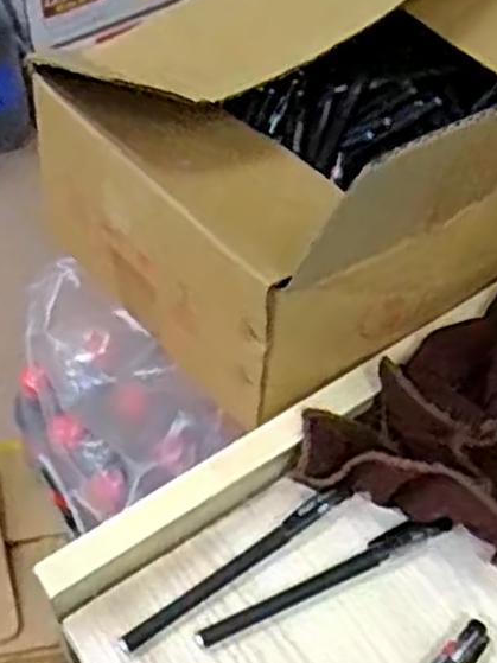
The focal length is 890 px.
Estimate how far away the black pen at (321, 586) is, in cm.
44.6
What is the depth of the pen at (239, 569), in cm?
45.1
